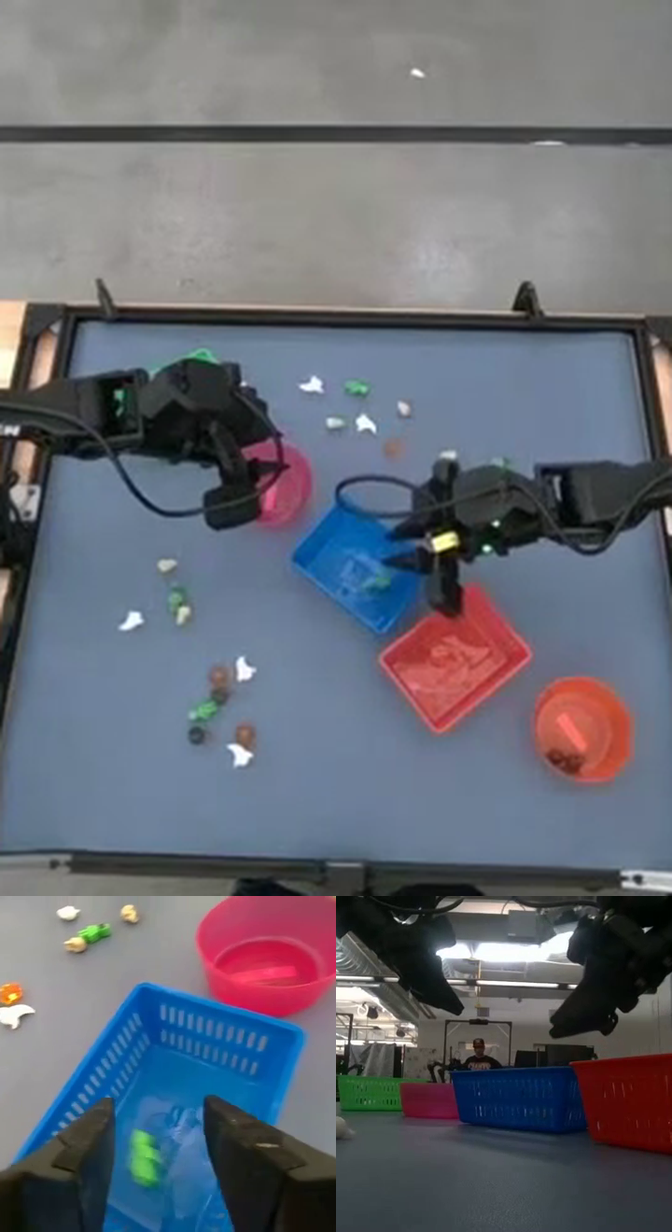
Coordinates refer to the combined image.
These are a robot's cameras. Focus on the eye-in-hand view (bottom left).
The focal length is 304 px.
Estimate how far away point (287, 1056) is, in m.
0.171
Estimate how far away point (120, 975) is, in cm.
30.8
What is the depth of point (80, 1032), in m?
0.279
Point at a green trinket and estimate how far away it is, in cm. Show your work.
Pixel: (145, 1155)
Opposite edges: (143, 1185), (146, 1131)
Size in pixels = √((146 − 143)² + (1185 − 1131)²) = 54 px
Real size ≈ 3.6 cm
Distance = focal length × real size / size in pixels = 304 × 3.6 / 54 = 20.3 cm
